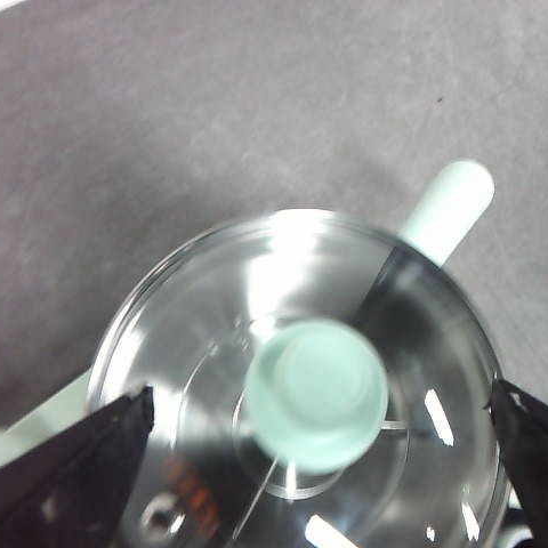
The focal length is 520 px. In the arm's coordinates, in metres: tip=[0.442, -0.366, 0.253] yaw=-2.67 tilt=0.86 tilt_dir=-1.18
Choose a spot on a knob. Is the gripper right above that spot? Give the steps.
Knob: at (316, 394)
Where the gripper would land: (314, 436)
Gap right in the image ≈ -0.001 m
Gap up in the image ≈ 0.009 m
Image right, in the arm's axes = (cos(yaw), sin(yaw)) = (cos(-2.67), sin(-2.67)) = (-0.891, -0.454)
Image up, in the arm's axes = (-sin(yaw), cos(yaw)) = (0.454, -0.891)
Move = gap right × image right + gap up × image up = -0.001 × (-0.891, -0.454) + 0.009 × (0.454, -0.891) = (0.005, -0.008) m
New position = tip + move = (0.442, -0.366) + (0.005, -0.008) = (0.447, -0.374) m
Length of the move = √(0.005² + (-0.008)²) = 0.009 m
Lined up (within 0.02 m)? 0.009 < 0.02, so yes
